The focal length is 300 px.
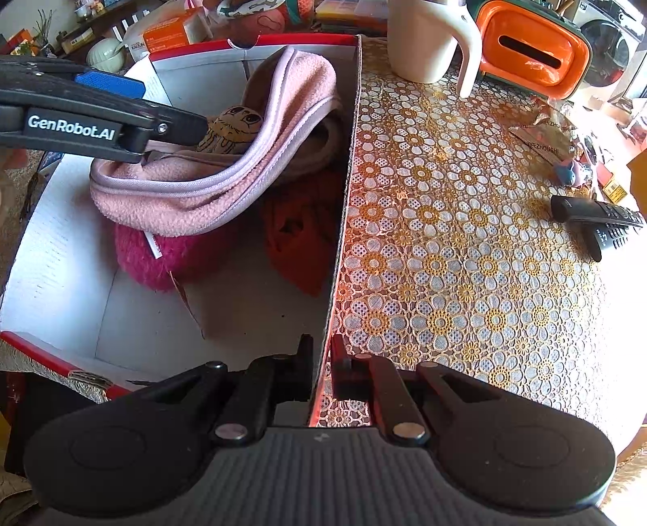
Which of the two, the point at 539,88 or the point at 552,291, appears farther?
the point at 539,88

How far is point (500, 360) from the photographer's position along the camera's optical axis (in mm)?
176

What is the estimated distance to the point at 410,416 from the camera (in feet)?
0.20

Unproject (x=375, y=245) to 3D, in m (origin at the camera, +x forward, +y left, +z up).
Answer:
(0.212, -0.028, 0.020)

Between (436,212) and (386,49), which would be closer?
(436,212)

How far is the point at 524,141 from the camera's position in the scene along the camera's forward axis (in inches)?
9.59

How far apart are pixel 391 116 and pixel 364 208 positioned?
11.5 centimetres

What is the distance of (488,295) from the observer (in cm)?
19.3

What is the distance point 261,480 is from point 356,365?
0.191ft

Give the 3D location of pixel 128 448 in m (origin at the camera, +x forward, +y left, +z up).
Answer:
(0.040, 0.040, -0.034)

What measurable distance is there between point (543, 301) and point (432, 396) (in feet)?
0.59

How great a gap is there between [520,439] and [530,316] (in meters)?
0.18

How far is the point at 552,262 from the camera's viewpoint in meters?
0.20

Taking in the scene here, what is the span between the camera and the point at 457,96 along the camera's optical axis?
0.892ft

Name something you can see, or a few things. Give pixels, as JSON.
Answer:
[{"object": "box", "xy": [344, 227]}]

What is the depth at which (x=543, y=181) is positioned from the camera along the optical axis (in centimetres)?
22.7

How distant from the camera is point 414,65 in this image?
10.81 inches
